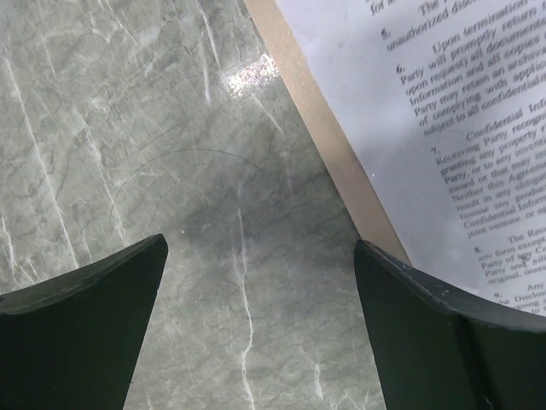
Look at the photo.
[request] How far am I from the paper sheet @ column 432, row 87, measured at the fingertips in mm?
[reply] 93 mm
